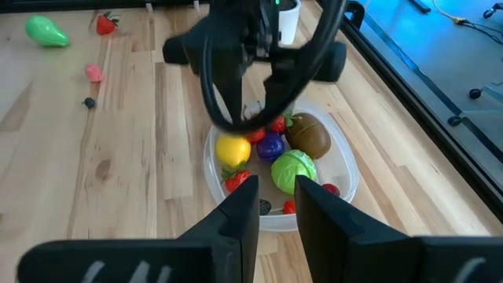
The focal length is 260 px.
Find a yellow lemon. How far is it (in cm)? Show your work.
Location: (233, 145)
Opposite edges: (216, 149), (249, 154)
Span in pixels = √((249 − 216)² + (154 − 149)²) = 33 px
True span ≈ 4.2 cm
Distance = focal length × true span / span in pixels = 260 × 4.2 / 33 = 33.1 cm
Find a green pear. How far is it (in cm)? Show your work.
Location: (44, 31)
Opposite edges: (37, 42), (55, 23)
Span in pixels = √((55 − 37)² + (42 − 23)²) = 26 px
True span ≈ 4.5 cm
Distance = focal length × true span / span in pixels = 260 × 4.5 / 26 = 45.0 cm
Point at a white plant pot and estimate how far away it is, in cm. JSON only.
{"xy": [288, 16], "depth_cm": 47.7}
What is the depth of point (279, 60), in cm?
22.9
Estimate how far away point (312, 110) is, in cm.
41.4
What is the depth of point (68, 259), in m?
0.036
